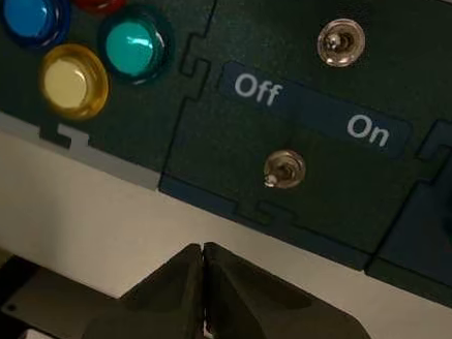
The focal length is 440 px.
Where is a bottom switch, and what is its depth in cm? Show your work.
Position in the image: (283, 167)
Edges: (264, 169), (305, 169)
Apparent size = 305 - 264 = 41 px
True size ≈ 1.7 cm
Depth = focal length * true size / apparent size = 440 * 1.7 / 41 = 18.2 cm
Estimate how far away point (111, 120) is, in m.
0.199
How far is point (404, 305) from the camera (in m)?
0.282
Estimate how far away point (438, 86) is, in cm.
16.1
